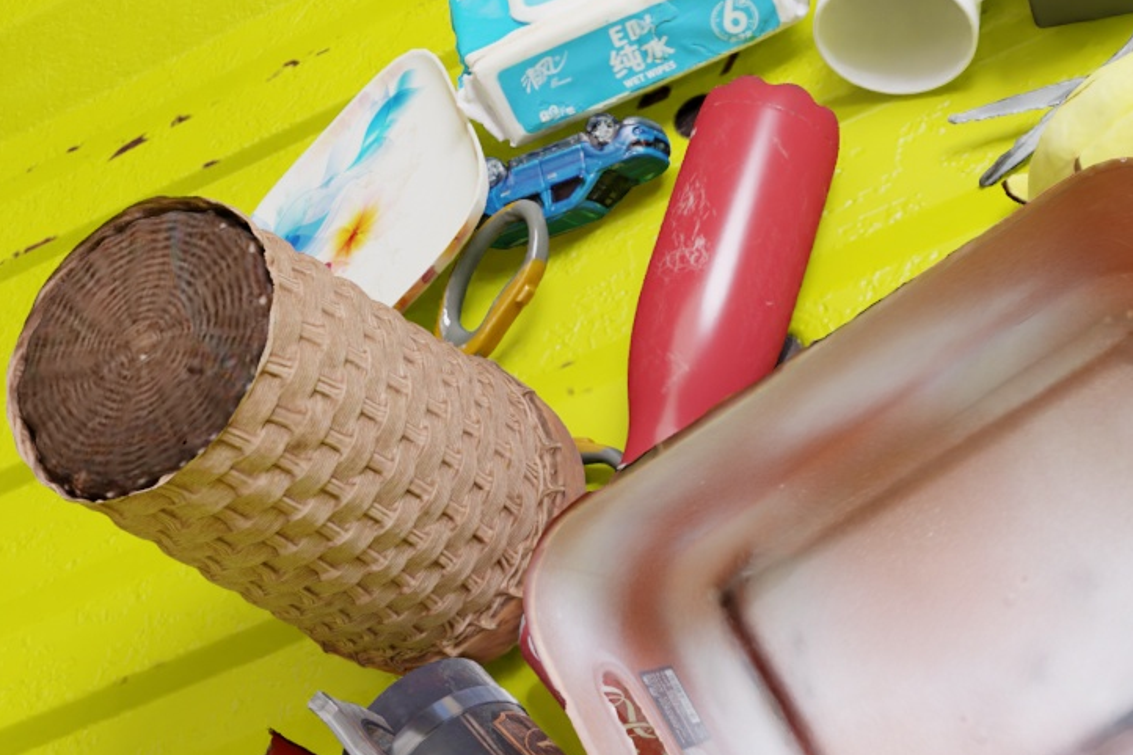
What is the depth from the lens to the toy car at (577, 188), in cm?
76.6
